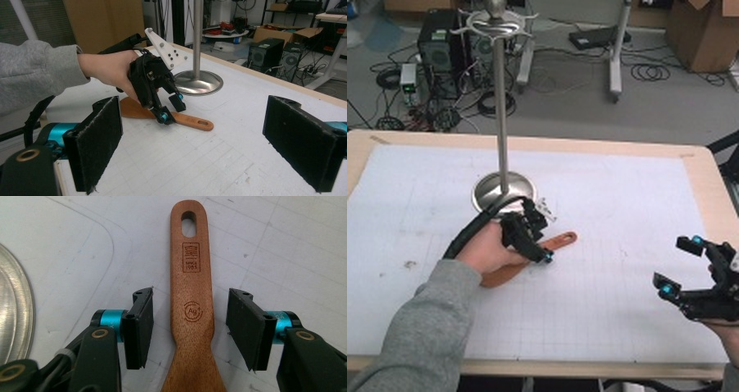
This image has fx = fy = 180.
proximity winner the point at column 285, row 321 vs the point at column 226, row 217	The point at column 285, row 321.
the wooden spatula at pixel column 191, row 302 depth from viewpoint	103mm.
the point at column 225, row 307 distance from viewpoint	109mm.
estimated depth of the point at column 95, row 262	116mm.
